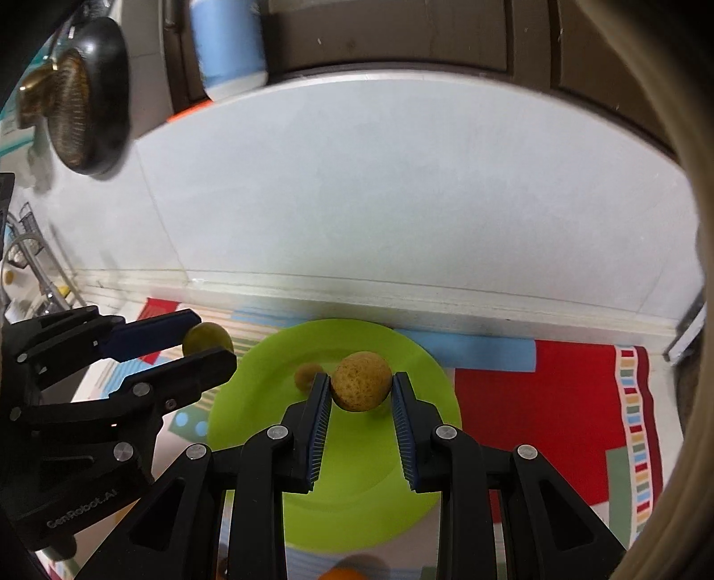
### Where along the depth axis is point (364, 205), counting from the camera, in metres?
0.208 m

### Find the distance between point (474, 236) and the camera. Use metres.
0.208 m

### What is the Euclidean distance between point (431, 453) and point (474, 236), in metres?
0.184 m

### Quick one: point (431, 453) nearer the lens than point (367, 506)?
yes

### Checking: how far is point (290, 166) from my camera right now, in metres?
0.192 m

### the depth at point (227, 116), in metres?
0.162 m

